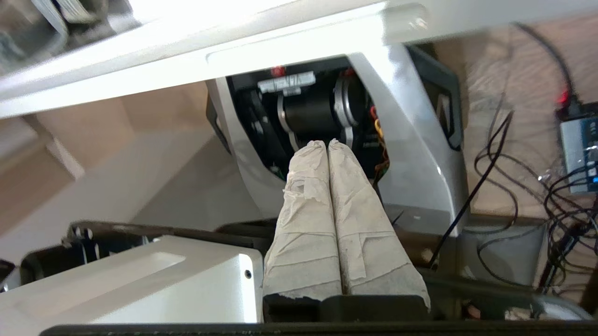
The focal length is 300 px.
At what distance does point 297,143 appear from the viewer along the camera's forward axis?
0.67m

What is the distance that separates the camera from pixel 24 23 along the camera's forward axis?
389mm

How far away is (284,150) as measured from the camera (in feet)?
2.26

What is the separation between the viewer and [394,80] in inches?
18.90

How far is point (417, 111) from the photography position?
1.660 ft

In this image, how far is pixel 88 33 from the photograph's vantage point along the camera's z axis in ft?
1.34
